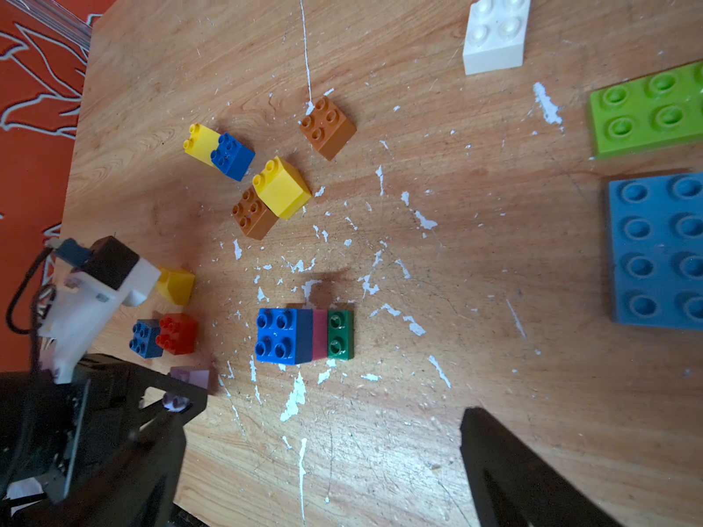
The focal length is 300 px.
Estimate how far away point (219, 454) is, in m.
0.26
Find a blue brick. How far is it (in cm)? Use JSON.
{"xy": [280, 335], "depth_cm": 18.7}
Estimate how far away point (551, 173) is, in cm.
16.5
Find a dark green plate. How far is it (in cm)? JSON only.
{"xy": [339, 335], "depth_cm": 20.9}
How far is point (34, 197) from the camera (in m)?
0.57
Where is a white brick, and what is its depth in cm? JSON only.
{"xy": [495, 37], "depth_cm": 17.3}
